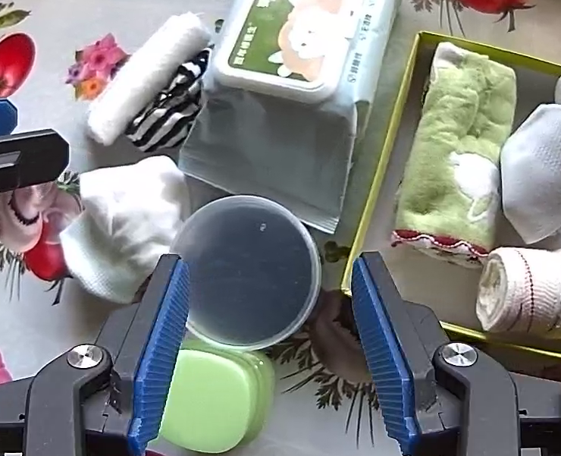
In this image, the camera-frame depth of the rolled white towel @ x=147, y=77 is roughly 27.2 cm.
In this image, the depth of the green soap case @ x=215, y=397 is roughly 19.9 cm.
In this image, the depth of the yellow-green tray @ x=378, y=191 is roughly 25.4 cm.
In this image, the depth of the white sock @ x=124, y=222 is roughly 24.2 cm.
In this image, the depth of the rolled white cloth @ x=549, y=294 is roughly 19.0 cm.
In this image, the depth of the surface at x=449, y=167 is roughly 21.9 cm.
